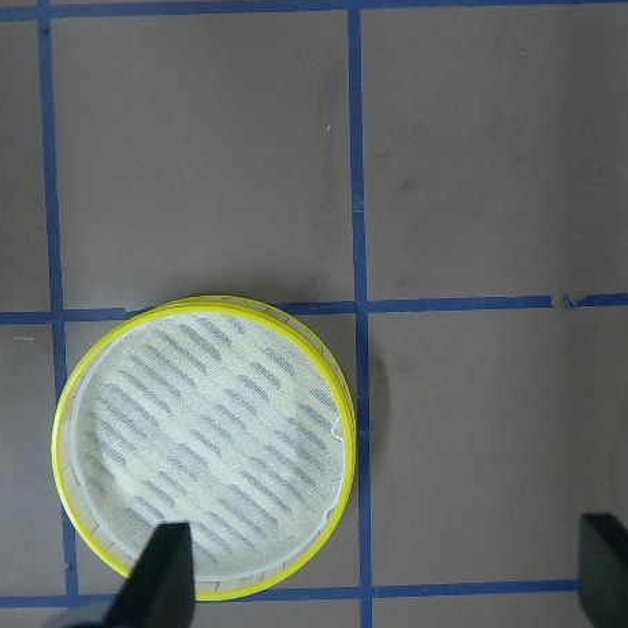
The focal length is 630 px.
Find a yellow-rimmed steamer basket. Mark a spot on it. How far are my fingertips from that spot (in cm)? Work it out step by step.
Where the fingertips would meet: at (382, 533), depth ≈ 16.0 cm
Yellow-rimmed steamer basket: at (204, 445), depth ≈ 49.3 cm
Forward = object depth - fingertip depth = 49.3 - 16.0 = 33.3 cm
Right of the fingertips ≈ -11.6 cm
Down from the fingertips ≈ 5.7 cm
Total distance = √(forward² + right² + down²) = √(33.3² + (-11.6)² + 5.7²) = 35.7 cm
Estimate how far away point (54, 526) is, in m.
0.52
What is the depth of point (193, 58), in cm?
49.7
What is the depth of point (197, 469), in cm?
49.4
